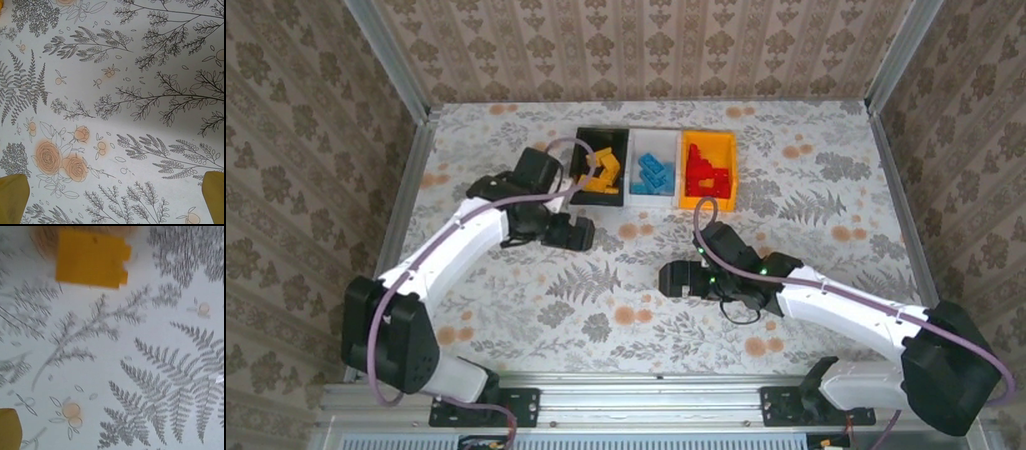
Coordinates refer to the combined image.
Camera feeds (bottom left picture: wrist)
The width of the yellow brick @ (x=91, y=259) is 1.5 inches.
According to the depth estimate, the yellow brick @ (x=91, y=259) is 6.5 inches from the camera.
